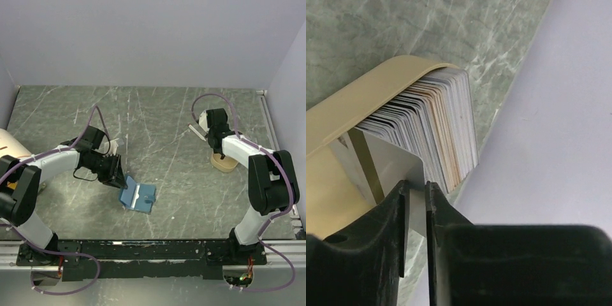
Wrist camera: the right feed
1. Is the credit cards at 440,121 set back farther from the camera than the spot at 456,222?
yep
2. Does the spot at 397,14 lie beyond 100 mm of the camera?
yep
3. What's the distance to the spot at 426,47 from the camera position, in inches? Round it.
8
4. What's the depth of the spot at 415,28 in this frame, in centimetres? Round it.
19
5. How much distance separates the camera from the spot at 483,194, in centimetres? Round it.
39
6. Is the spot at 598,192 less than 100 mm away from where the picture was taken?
nope
